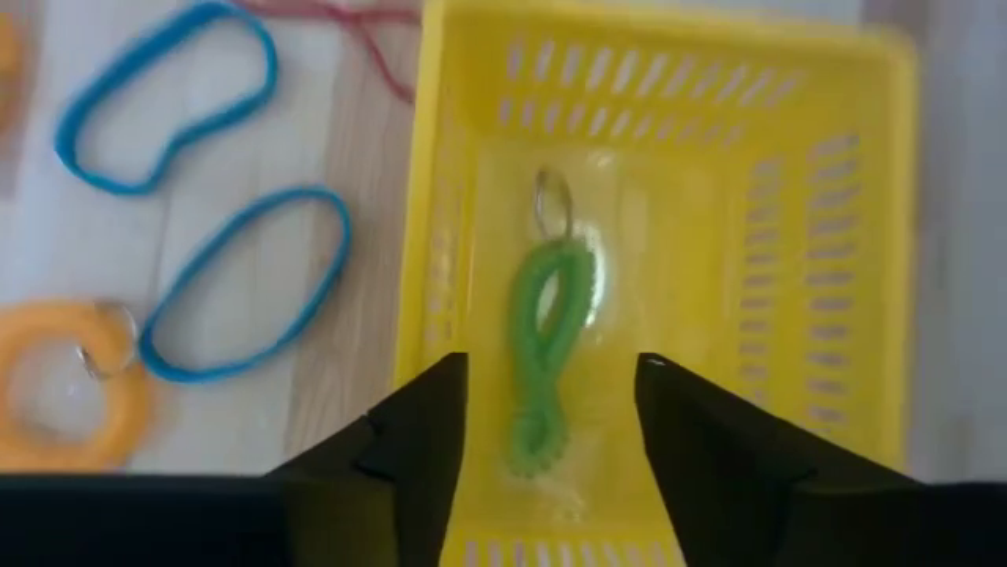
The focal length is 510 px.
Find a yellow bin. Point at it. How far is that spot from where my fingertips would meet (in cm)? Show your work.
Where the fingertips would meet: at (552, 374), depth ≈ 10.9 cm
Yellow bin: at (881, 237), depth ≈ 11.9 cm
Forward = object depth − fingertip depth = 11.9 − 10.9 = 1.0 cm
Right of the fingertips ≈ 7.9 cm
Down from the fingertips ≈ -3.0 cm
Distance = √(forward² + right² + down²) = √(1.0² + 7.9² + (-3.0)²) = 8.5 cm
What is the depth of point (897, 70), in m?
0.118
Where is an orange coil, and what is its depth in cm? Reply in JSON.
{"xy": [65, 392], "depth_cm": 15.2}
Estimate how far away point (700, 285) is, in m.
0.169
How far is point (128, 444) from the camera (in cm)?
15.2
